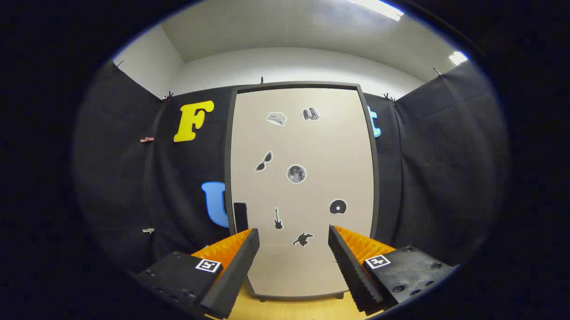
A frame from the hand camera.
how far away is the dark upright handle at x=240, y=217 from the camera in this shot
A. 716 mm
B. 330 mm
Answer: B
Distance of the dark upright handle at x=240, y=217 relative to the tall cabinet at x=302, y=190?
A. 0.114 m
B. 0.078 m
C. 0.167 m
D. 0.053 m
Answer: C
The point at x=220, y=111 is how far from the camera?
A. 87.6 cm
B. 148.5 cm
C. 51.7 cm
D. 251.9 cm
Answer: A
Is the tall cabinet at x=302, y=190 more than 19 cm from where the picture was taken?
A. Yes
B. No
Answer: A
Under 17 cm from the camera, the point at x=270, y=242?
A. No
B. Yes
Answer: A
